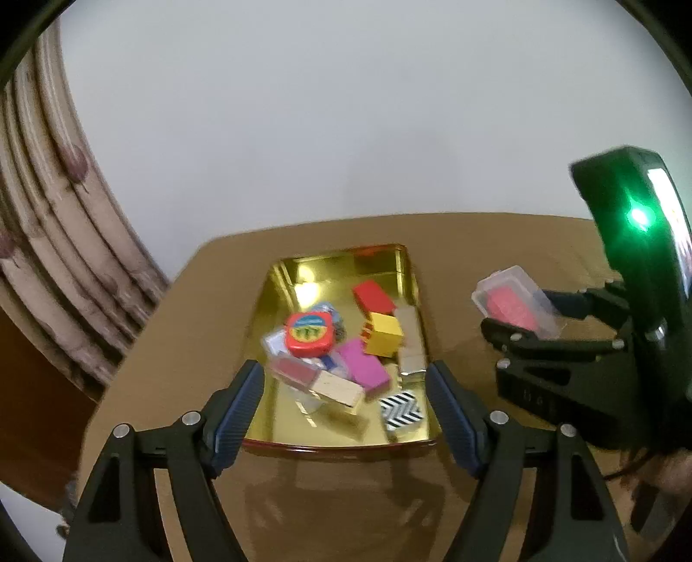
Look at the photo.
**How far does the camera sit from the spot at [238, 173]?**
Close to 47.1 centimeters.

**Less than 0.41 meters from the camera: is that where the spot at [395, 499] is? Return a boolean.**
True

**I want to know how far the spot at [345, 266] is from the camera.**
Estimated at 36.6 centimeters.

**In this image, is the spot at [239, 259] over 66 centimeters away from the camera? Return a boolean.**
False

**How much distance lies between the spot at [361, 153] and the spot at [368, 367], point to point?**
It comes to 37.2 centimeters.

